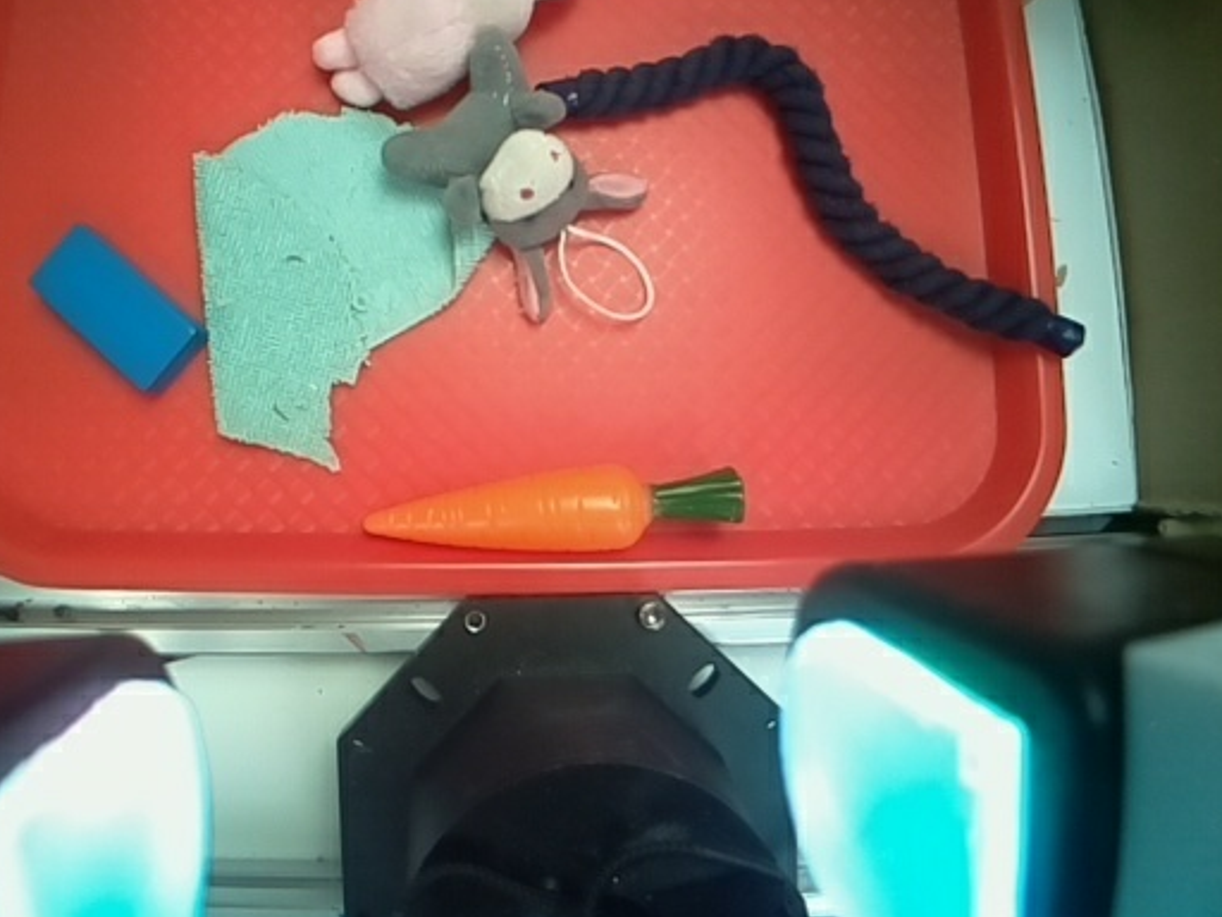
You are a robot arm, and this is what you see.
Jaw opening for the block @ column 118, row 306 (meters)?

About 0.030m.

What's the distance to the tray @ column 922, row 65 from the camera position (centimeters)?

About 29.4cm.

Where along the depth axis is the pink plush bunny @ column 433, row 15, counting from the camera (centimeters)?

About 25.3cm.

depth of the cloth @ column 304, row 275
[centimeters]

About 27.6cm.

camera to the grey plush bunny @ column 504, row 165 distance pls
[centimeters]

About 25.3cm.

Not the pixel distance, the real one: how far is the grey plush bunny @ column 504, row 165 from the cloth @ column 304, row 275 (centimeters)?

About 8.1cm.

